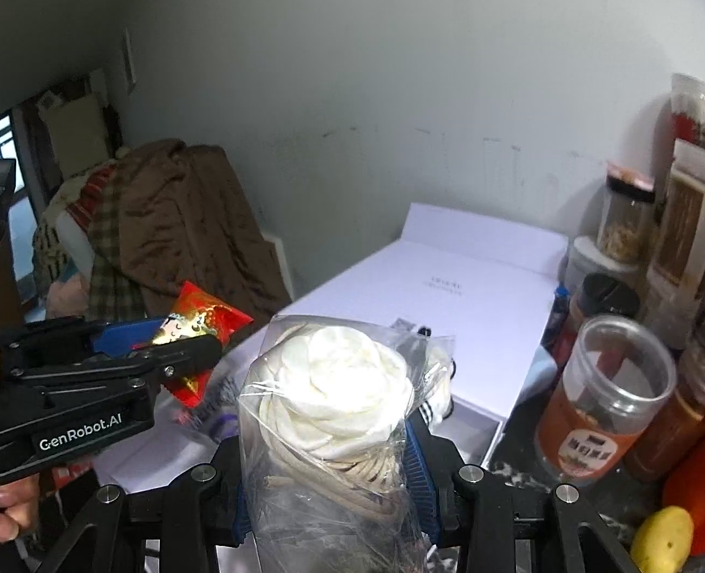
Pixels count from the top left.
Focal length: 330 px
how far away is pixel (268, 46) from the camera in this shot roughly 54.2cm
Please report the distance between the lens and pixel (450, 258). roughly 39.3cm
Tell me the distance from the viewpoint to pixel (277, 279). roughly 82.8cm
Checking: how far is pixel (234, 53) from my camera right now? roughly 62.5cm
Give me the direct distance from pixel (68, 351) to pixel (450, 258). roughly 38.5cm
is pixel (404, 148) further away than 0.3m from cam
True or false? true
